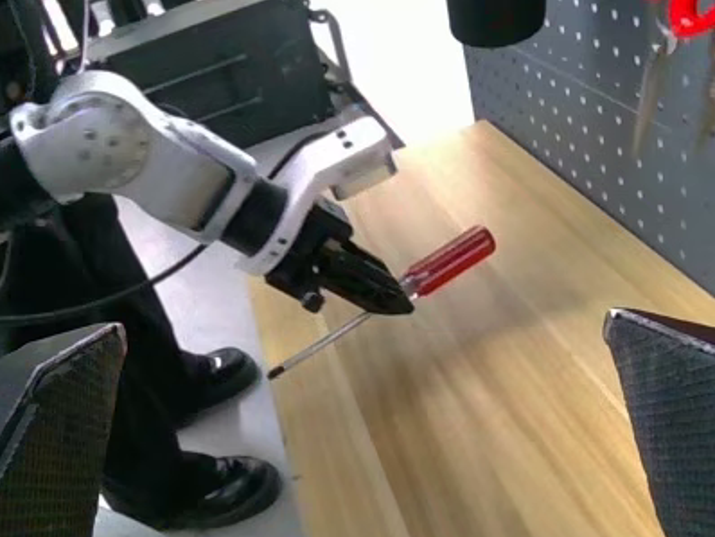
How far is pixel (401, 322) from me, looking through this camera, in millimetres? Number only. 512
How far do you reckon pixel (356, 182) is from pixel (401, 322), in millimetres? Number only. 123
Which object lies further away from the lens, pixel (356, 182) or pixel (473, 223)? pixel (473, 223)
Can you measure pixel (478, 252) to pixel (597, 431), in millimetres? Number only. 150
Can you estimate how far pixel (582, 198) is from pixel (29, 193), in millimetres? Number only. 425
